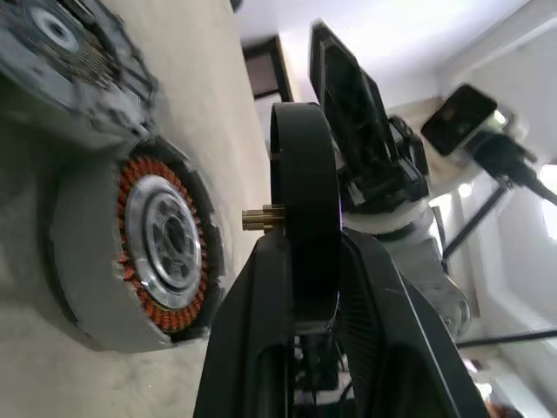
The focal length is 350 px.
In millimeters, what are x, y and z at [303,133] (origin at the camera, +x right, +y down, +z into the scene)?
(7, -22, 98)

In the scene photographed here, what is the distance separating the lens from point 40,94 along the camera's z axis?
0.110 m

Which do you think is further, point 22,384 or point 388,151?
point 388,151

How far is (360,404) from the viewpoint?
0.230 feet

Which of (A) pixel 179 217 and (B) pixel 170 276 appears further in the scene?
(A) pixel 179 217

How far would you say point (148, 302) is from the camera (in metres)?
0.126

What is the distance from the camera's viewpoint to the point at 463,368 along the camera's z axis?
58mm

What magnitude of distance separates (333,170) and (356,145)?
3.51 inches

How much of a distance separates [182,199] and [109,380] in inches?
3.33

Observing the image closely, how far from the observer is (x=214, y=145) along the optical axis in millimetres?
327

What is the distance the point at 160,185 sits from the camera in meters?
0.156

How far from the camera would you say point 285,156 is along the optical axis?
9.3cm

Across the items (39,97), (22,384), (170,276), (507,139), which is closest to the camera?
(22,384)

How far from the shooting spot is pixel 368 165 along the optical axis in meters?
0.183

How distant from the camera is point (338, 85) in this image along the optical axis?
0.520 ft

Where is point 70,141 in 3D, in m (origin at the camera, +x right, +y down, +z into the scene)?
(-0.084, -0.027, 0.136)

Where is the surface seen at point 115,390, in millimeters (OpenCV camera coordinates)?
(-66, 72, 135)

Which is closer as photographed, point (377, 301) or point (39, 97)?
point (377, 301)

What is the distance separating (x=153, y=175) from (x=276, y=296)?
10.8cm

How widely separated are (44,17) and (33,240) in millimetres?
79

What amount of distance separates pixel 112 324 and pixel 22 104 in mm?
82

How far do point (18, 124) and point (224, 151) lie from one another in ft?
0.806

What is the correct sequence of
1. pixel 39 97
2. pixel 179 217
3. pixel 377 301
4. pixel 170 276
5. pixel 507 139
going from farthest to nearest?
pixel 507 139
pixel 179 217
pixel 170 276
pixel 39 97
pixel 377 301
